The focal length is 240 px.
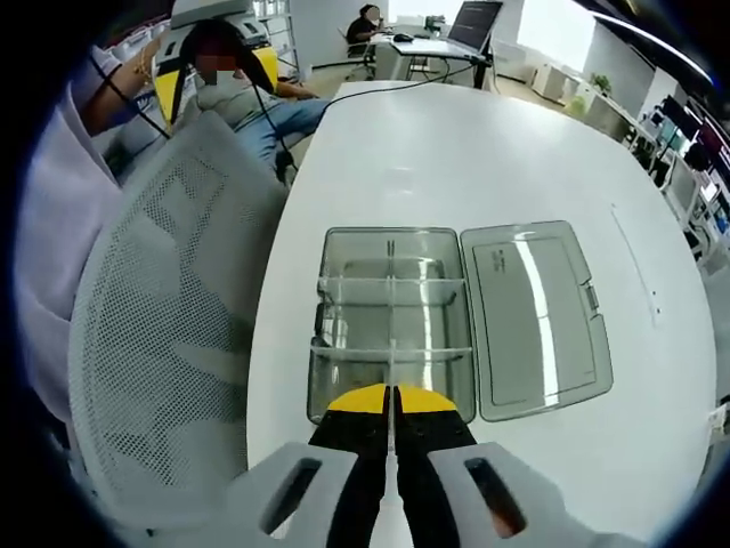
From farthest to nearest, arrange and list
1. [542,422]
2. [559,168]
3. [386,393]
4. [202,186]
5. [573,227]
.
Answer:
[559,168] > [573,227] > [202,186] > [542,422] > [386,393]

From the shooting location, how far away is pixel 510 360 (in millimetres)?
155

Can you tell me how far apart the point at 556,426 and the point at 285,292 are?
31.3cm

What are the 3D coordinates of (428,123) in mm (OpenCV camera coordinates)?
(86, -296, 389)

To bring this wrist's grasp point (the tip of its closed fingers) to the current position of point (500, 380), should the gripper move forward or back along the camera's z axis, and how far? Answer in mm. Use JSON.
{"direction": "forward", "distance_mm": 22}

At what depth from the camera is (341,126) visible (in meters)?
0.386

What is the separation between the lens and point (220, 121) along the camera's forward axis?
203mm

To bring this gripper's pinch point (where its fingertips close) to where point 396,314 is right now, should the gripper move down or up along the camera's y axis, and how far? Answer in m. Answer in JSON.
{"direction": "up", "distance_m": 0.021}

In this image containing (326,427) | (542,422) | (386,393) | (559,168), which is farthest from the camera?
(559,168)

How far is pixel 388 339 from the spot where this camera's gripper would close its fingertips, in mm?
81

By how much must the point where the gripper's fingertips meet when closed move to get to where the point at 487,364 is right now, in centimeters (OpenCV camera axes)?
(6.5, 0.8, 2.9)

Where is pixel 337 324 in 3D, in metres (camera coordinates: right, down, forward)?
(-0.043, 0.043, 0.216)

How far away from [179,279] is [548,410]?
35.1 centimetres

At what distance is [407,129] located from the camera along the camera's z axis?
0.376 metres

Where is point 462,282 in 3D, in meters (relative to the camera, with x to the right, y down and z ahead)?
(0.062, 0.004, 0.182)

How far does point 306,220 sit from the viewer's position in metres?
0.274

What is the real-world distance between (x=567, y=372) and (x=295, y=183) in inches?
14.99

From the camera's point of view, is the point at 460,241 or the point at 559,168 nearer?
the point at 460,241

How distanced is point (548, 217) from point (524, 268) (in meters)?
0.168

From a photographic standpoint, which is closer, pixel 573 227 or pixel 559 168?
pixel 573 227

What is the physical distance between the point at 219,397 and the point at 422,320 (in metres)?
0.223

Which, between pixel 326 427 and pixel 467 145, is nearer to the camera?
pixel 326 427

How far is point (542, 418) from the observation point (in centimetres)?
16.6

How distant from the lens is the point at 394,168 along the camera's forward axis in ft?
1.045

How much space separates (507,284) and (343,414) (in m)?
0.165

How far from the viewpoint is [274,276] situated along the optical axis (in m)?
0.239

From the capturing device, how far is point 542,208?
288 mm
